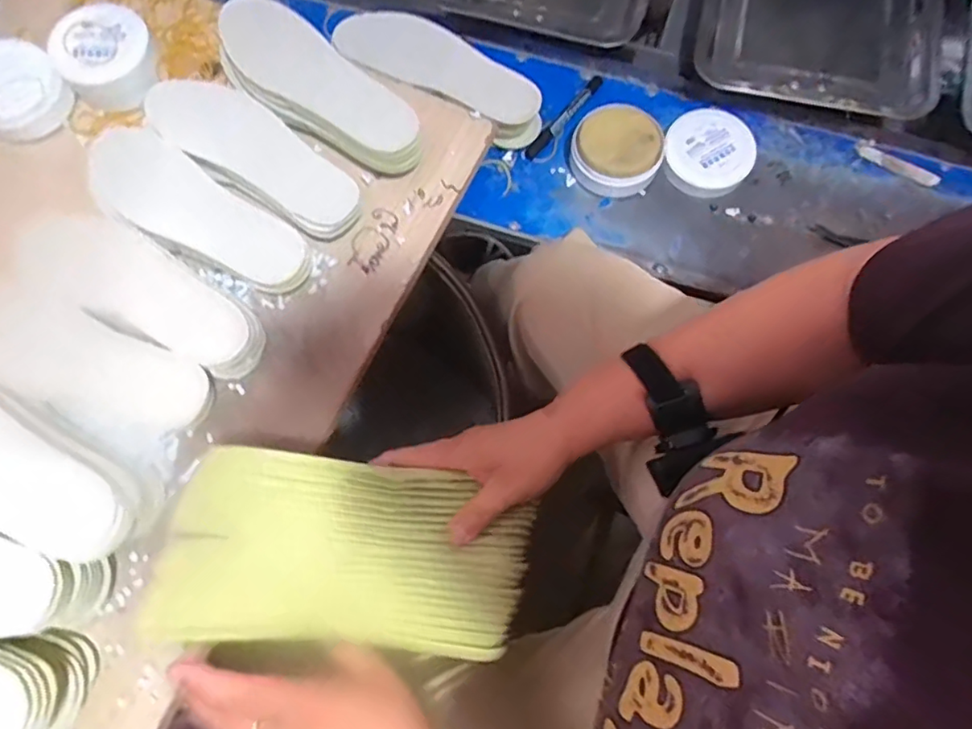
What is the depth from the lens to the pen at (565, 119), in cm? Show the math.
Edge pixels: (602, 78), (525, 158)
Real size parallel to the image plane ≈ 13.5 cm
Size in pixels = √((602 − 525)² + (158 − 78)²) = 111 px
Focal length ≈ 570 px
Depth = focal length × real size / size in pixels = 570 × 13.5 / 111 = 69.3 cm
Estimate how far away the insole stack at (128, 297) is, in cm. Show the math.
Edge pixels: (25, 233), (262, 354)
Real size parallel to the image plane ≈ 25.1 cm
Size in pixels = √((262 − 25)² + (354 − 233)²) = 266 px
Depth = focal length × real size / size in pixels = 570 × 25.1 / 266 = 53.8 cm
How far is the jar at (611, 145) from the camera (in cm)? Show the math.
Edge pixels: (569, 148), (663, 148)
Real size parallel to the image plane ≈ 10.9 cm
Size in pixels = 663 − 569 = 94 px
Depth = focal length × real size / size in pixels = 570 × 10.9 / 94 = 66.1 cm
